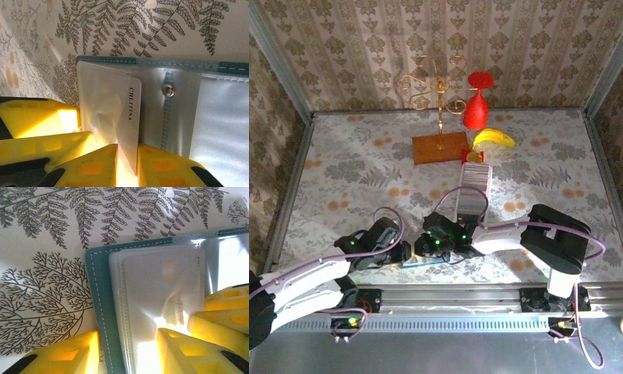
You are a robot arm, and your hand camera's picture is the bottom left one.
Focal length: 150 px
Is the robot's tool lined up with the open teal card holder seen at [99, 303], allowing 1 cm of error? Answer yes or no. no
